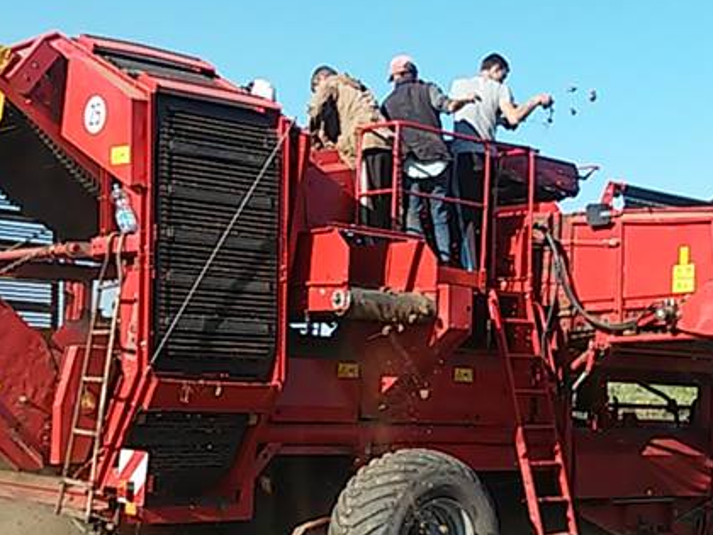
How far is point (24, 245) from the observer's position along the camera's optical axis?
320 inches

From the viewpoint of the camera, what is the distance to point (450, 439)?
26.1 ft

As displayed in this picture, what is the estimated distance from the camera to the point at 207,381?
22.0 ft

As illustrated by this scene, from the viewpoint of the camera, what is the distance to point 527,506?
8.30m

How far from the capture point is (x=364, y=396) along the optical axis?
7627mm

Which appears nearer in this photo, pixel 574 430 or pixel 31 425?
pixel 31 425

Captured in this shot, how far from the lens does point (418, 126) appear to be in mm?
7821

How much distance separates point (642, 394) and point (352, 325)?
12.0 ft

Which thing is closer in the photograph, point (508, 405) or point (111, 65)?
point (111, 65)

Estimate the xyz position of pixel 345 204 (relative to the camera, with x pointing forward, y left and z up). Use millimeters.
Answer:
(7807, 58, 341)

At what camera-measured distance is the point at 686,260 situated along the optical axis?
810cm

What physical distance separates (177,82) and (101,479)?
194 cm

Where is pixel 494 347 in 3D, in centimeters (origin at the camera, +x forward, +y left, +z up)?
(831, -81, -47)

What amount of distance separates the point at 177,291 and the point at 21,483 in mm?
1430

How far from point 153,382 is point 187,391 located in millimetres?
188

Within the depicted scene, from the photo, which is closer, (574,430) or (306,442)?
(306,442)

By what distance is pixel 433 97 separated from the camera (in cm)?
827

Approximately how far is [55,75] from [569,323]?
328 centimetres

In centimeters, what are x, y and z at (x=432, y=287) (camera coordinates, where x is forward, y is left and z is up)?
(757, -40, -11)

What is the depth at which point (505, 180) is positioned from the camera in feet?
28.4

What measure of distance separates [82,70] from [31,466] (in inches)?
75.9
